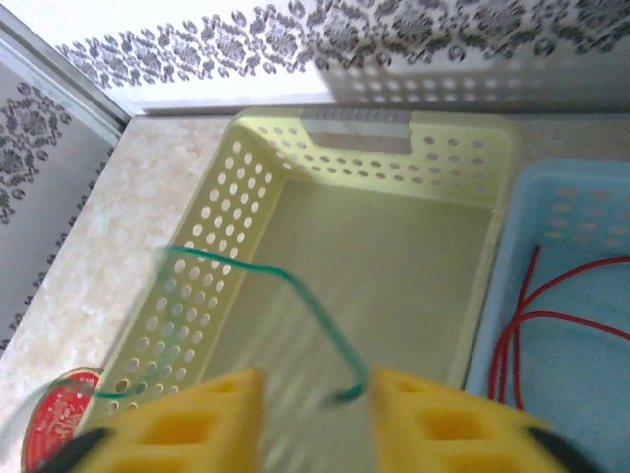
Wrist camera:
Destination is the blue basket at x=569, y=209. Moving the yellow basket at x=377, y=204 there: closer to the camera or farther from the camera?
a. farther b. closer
b
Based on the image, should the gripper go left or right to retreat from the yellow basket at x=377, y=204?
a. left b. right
a
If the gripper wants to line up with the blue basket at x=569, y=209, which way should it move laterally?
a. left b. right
b
